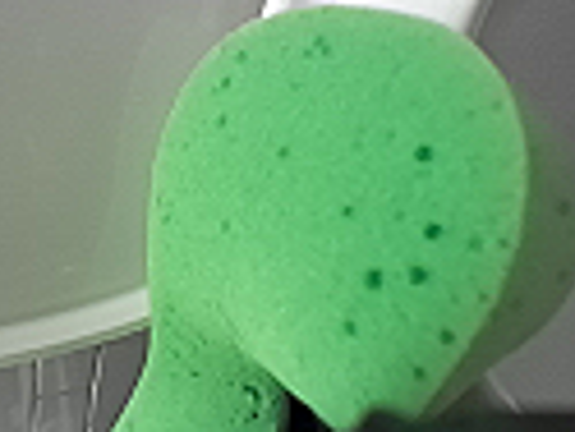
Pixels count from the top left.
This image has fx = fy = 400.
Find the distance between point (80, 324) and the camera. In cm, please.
18.1
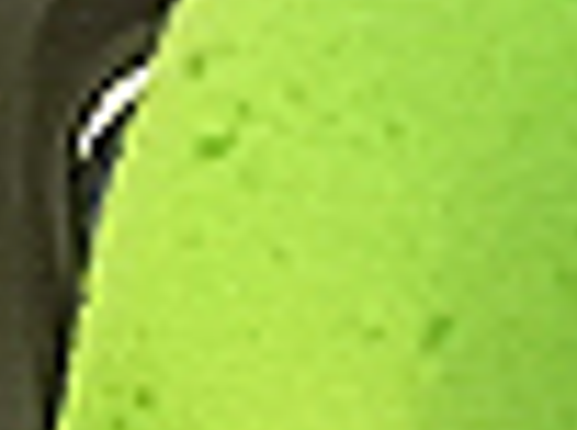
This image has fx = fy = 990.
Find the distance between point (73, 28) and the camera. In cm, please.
15.8
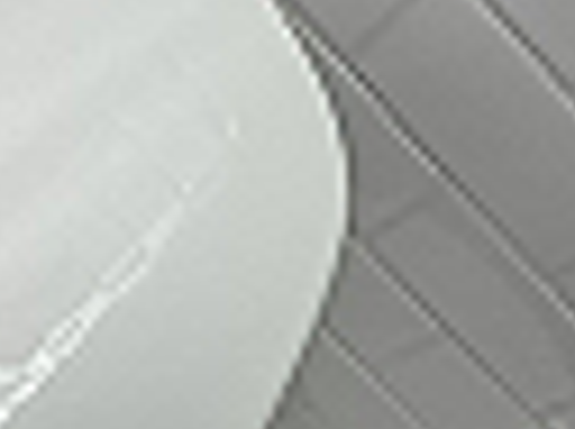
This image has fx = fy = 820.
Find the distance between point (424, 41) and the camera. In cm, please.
39.4
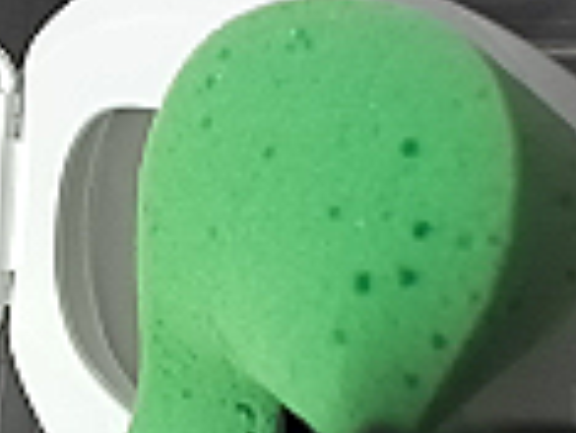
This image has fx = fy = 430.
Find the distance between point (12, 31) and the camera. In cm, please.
60.4
